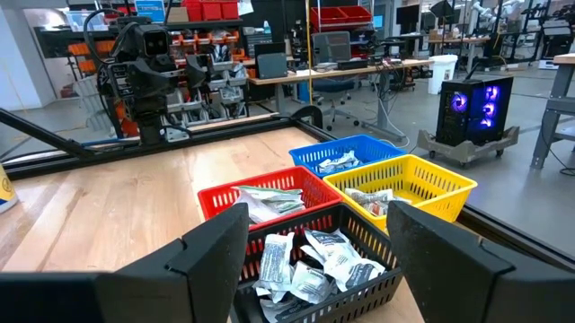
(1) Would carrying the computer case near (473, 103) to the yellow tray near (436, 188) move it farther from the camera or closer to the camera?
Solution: closer
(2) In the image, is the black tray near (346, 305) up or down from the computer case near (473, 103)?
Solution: down
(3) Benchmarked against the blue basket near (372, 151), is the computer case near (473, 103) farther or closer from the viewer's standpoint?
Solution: farther
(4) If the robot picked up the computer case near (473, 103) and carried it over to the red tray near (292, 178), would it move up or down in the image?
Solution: down
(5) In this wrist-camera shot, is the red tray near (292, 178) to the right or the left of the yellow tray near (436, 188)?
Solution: left
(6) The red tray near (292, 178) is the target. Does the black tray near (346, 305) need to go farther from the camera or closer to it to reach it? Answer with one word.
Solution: farther
